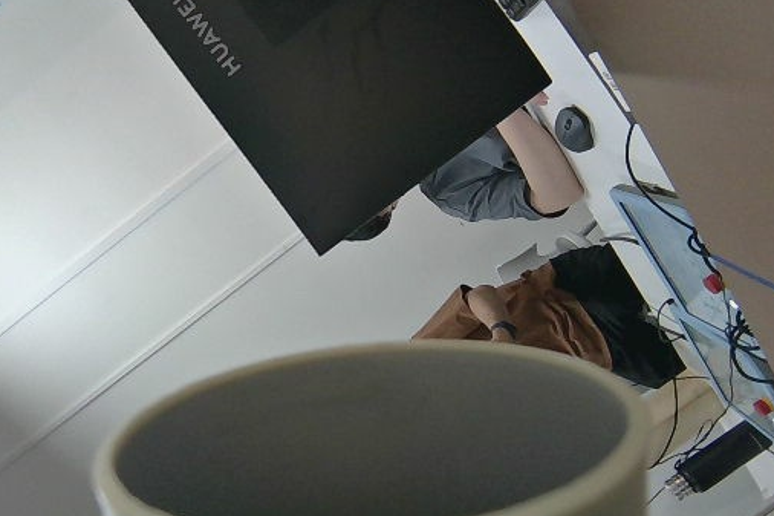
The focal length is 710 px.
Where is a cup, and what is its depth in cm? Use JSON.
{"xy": [439, 490], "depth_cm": 14.9}
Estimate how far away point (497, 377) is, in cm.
14.1
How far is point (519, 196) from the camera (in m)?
1.477
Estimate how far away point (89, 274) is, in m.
2.649
